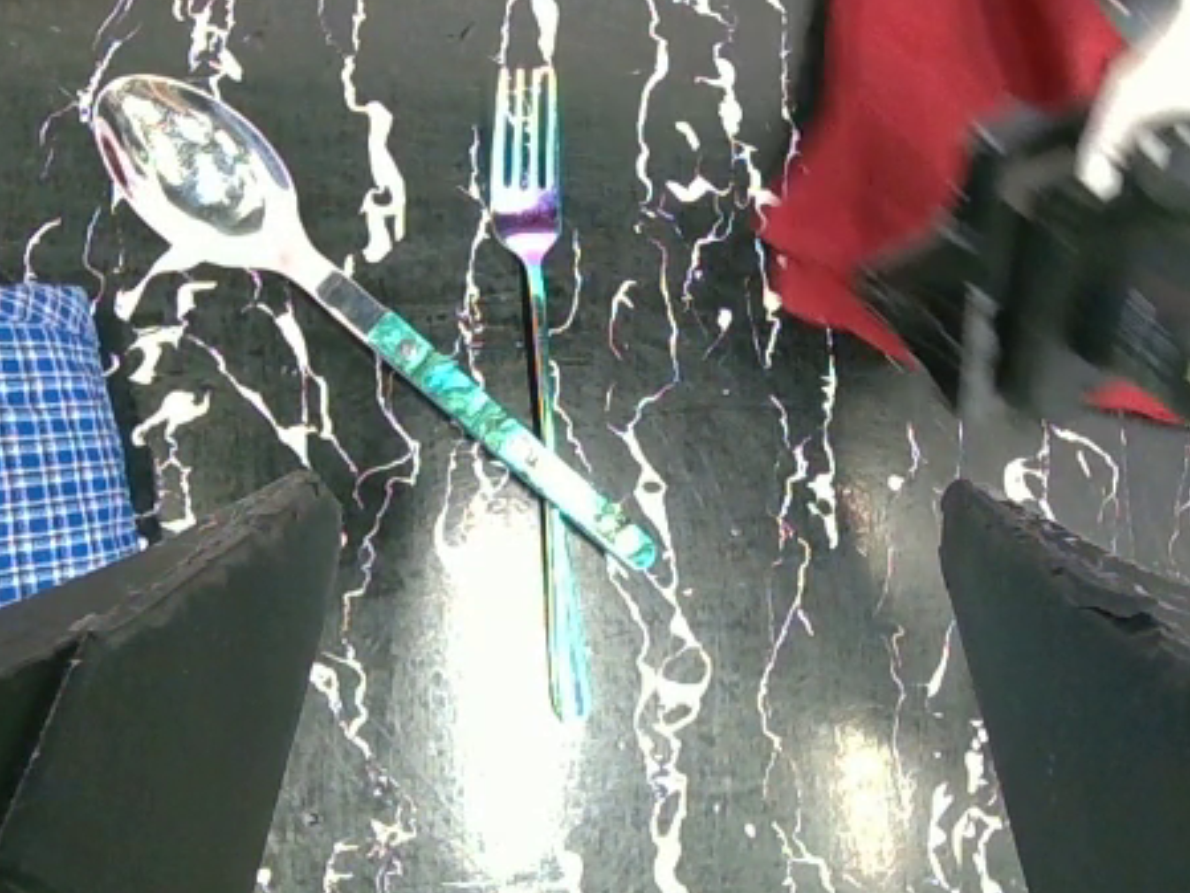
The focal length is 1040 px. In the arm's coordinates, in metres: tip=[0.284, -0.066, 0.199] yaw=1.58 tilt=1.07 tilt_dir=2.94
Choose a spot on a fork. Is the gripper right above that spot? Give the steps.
Fork: pixel (528, 104)
Spot straight below the gripper: (432, 516)
Error right in the picture ≈ 0.025 m
Error up in the picture ≈ 0.139 m
Picture right, in the arm's axes = (cos(yaw), sin(yaw)) = (cos(1.58), sin(1.58)) = (-0.009, 1.000)
Picture up, in the arm's axes = (-sin(yaw), cos(yaw)) = (-1.000, -0.009)
Move = error right * picture right + error up * picture up = 0.025 * (-0.009, 1.000) + 0.139 * (-1.000, -0.009) = (-0.139, 0.024) m
New position = tip + move = (0.284, -0.066) + (-0.139, 0.024) = (0.145, -0.042) m
Length of the move = sqrt((-0.139)^2 + 0.024^2) = 0.141 m
Lined up (within 0.02 m)? 0.141 >= 0.02, so no
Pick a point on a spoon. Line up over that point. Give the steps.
Spoon: pixel (186, 157)
Spot straight below the gripper: (432, 516)
Error right in the picture ≈ -0.077 m
Error up in the picture ≈ 0.098 m
Picture right, in the arm's axes = (cos(yaw), sin(yaw)) = (cos(1.58), sin(1.58)) = (-0.009, 1.000)
Picture up, in the arm's axes = (-sin(yaw), cos(yaw)) = (-1.000, -0.009)
Move = error right * picture right + error up * picture up = -0.077 * (-0.009, 1.000) + 0.098 * (-1.000, -0.009) = (-0.097, -0.078) m
New position = tip + move = (0.284, -0.066) + (-0.097, -0.078) = (0.187, -0.144) m
Length of the move = sqrt((-0.097)^2 + (-0.078)^2) = 0.124 m
Lined up before the move (within 0.02 m)? 0.124 >= 0.02, so no
